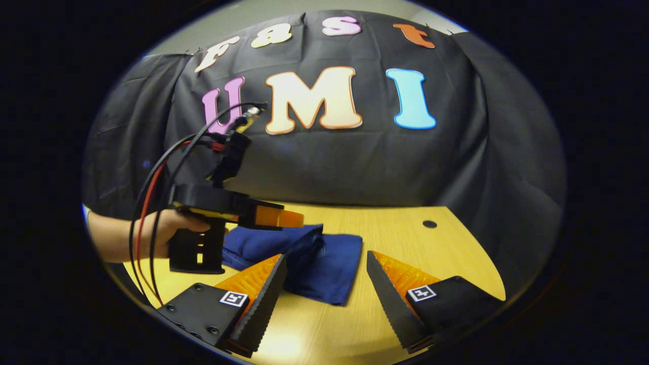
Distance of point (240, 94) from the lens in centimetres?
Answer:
Approx. 53.6 cm
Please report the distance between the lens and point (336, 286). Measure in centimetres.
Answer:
Approx. 26.0 cm
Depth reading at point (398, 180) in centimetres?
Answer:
Approx. 56.0 cm
